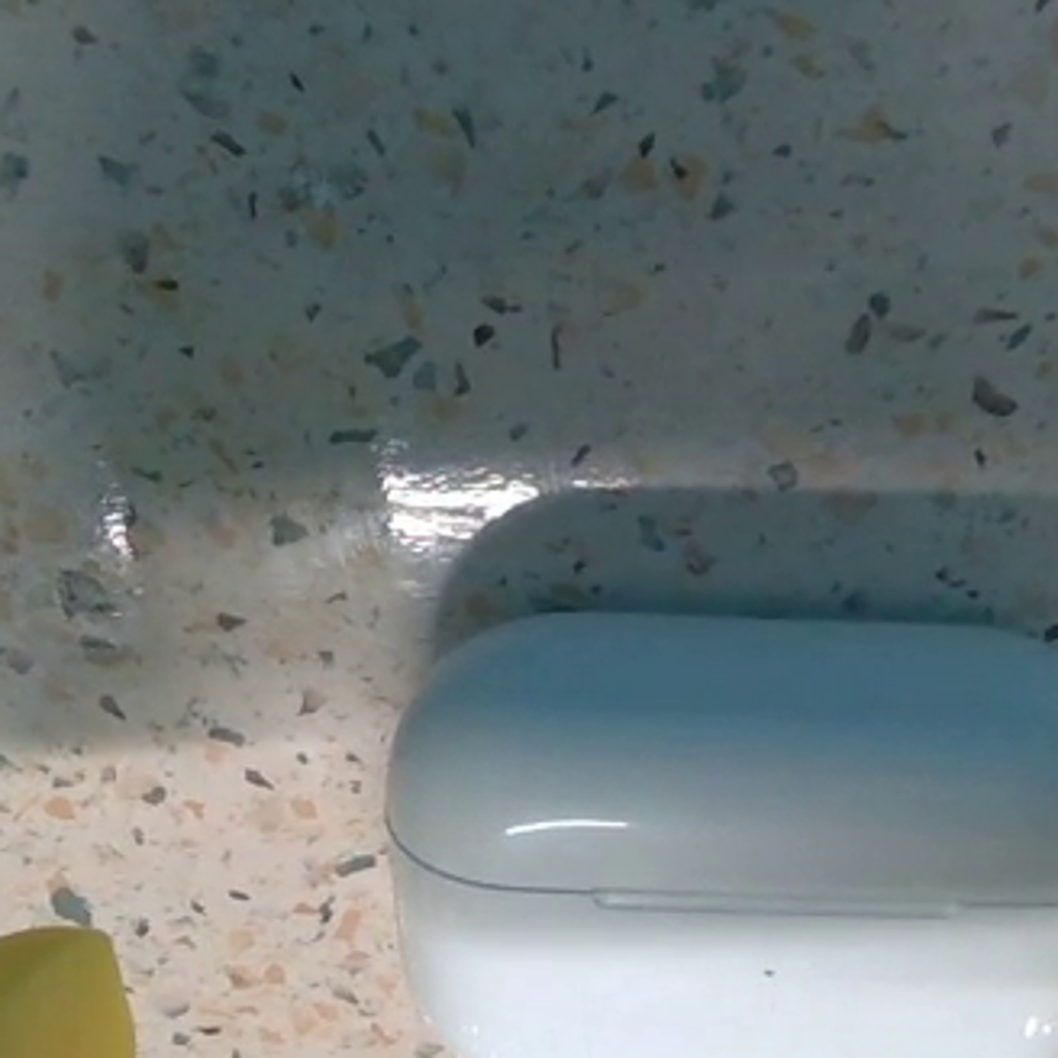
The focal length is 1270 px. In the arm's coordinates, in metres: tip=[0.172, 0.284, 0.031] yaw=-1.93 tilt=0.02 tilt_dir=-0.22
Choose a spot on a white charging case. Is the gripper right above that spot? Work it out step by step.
White charging case: at (769, 849)
Where the gripper would land: (677, 939)
Offset right in the image ≈ 0.007 m
Offset up in the image ≈ 0.008 m
Image right, in the arm's axes = (cos(yaw), sin(yaw)) = (cos(-1.93), sin(-1.93)) = (-0.352, -0.936)
Image up, in the arm's axes = (-sin(yaw), cos(yaw)) = (0.936, -0.352)
Move = offset right × image right + offset up × image up = 0.007 × (-0.352, -0.936) + 0.008 × (0.936, -0.352) = (0.005, -0.009) m
Target = tip + move = (0.172, 0.284) + (0.005, -0.009) = (0.177, 0.275) m
Distance to move = √(0.005² + (-0.009)²) = 0.010 m
Lined up (within 0.02 m)? 0.010 < 0.02, so yes
